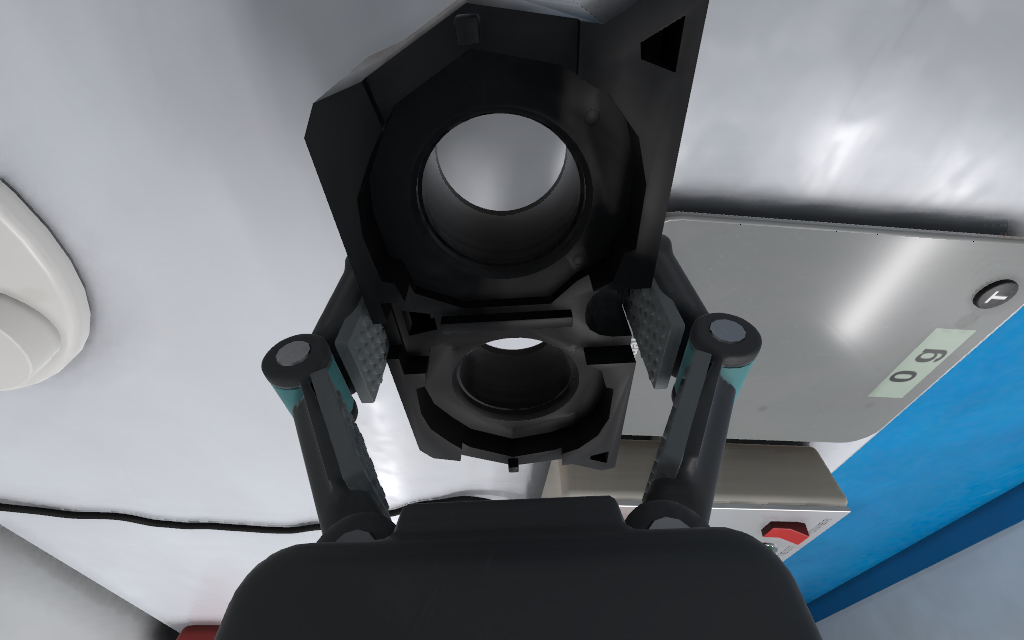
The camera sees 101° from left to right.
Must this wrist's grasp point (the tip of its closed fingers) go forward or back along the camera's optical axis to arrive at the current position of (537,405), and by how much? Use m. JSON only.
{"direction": "forward", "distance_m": 0.029}

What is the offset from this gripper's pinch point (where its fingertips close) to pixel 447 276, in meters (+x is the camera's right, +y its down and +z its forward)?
(-0.017, -0.001, -0.017)

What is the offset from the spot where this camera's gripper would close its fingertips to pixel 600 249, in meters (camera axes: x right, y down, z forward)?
(0.025, -0.008, -0.022)

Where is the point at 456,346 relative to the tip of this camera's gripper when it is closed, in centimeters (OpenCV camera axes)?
(-1.7, 2.0, 0.1)

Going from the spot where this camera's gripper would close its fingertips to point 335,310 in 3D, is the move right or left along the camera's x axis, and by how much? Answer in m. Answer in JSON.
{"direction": "left", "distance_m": 0.045}

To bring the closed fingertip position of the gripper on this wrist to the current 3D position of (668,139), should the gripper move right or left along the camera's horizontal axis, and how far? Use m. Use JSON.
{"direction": "right", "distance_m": 0.032}

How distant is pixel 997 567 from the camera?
206.9cm

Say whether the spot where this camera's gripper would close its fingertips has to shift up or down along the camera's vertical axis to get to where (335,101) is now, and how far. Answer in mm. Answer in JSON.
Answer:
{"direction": "up", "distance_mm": 29}

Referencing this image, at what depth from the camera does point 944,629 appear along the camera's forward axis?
7.491 feet

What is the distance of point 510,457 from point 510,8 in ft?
0.468

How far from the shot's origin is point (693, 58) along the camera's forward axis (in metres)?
0.075

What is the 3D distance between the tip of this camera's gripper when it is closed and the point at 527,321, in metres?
0.020

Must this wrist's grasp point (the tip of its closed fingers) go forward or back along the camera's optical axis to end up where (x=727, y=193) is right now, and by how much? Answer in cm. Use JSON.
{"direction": "forward", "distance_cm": 6.4}

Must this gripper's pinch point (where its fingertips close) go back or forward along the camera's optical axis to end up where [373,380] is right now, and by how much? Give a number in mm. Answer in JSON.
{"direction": "back", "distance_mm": 19}

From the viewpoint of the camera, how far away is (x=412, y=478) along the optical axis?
0.371 metres

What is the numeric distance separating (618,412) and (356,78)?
4.71 inches

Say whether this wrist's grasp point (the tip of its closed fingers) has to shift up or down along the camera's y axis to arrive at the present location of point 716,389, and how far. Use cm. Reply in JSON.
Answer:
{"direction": "down", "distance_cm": 2.6}

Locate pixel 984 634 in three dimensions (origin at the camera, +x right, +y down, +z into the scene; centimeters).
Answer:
(234.6, 156.2, 210.6)

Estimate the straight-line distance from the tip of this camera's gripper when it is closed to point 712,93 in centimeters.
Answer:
12.0

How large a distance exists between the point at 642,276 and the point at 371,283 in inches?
2.67
